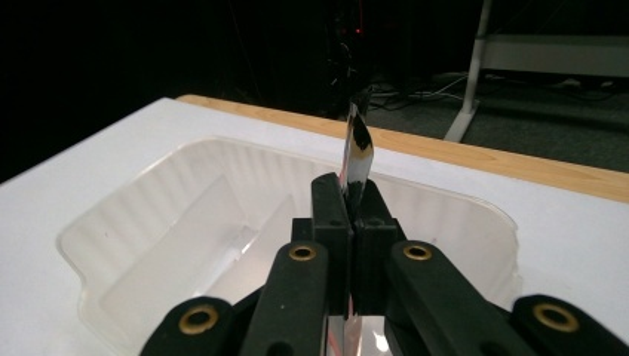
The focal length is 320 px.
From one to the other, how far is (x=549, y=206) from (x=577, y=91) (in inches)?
73.31

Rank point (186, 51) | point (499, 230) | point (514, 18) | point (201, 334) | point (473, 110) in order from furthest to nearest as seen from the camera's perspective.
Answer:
1. point (473, 110)
2. point (514, 18)
3. point (186, 51)
4. point (499, 230)
5. point (201, 334)

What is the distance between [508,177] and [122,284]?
333 millimetres

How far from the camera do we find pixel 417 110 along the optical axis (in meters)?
1.724

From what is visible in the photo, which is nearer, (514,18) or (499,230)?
(499,230)

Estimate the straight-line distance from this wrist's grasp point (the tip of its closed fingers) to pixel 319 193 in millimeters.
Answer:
21

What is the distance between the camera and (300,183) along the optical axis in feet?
0.762

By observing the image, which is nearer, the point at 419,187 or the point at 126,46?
the point at 419,187

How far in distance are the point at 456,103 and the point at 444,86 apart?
0.496 ft

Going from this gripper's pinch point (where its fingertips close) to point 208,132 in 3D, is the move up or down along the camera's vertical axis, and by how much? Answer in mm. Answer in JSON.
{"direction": "up", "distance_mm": 69}

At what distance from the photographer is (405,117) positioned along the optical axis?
1.677m

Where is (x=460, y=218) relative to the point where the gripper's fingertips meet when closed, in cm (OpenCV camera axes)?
(7.4, 1.7, 6.9)

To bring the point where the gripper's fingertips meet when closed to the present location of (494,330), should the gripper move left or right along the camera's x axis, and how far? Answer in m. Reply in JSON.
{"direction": "right", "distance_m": 0.019}

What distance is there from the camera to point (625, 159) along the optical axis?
1242mm

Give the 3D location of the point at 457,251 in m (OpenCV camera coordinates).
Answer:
(0.087, 0.045, 0.195)

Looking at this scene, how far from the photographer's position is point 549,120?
148.4 cm

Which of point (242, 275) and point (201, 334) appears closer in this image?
point (201, 334)

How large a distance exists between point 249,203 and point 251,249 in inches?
2.96

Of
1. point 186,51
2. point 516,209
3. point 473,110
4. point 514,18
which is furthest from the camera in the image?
point 473,110

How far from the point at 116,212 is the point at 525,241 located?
1.005 ft

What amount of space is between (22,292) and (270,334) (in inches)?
13.54

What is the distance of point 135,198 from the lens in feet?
0.745

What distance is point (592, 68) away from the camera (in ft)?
4.222

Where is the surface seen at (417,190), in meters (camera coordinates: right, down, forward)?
(0.060, 0.008, 0.187)

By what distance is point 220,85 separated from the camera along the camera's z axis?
1.378 meters

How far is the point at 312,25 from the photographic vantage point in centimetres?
136.9

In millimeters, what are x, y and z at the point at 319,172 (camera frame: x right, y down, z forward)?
(4, -3, 217)
